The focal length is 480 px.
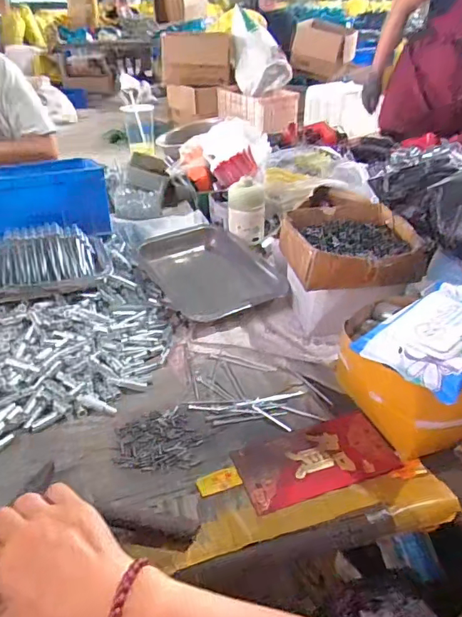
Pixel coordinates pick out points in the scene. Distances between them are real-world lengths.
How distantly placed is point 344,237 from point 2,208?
1.885 ft

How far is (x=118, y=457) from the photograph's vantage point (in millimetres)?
524

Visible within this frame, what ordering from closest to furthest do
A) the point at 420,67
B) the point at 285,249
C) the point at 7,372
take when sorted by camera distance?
the point at 7,372 < the point at 285,249 < the point at 420,67

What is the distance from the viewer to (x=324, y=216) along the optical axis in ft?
2.461

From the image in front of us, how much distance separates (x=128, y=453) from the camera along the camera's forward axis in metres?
0.529

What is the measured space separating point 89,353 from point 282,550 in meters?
0.347

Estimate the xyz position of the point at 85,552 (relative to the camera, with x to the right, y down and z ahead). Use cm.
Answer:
(-10.7, 17.9, 35.3)

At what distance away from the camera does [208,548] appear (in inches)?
17.18

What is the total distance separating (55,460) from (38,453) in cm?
2.5

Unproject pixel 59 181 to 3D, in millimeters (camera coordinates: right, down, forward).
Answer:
(-302, -223, 846)

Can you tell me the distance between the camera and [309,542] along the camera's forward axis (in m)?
0.446

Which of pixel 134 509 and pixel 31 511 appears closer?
pixel 31 511

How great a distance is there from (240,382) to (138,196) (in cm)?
68.3

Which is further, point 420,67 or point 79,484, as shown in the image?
point 420,67

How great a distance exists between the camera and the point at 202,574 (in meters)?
0.423

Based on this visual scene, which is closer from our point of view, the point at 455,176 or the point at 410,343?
the point at 410,343

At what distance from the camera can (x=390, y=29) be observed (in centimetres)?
163.6

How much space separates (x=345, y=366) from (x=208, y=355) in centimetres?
19.5

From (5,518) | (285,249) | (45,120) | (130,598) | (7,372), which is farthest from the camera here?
(45,120)

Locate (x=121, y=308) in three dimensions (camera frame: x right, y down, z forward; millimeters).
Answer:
(-171, 0, 752)

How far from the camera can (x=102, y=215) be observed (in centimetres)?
89.1

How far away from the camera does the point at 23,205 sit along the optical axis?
833 mm

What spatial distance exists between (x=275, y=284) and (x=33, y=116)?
1.073 m
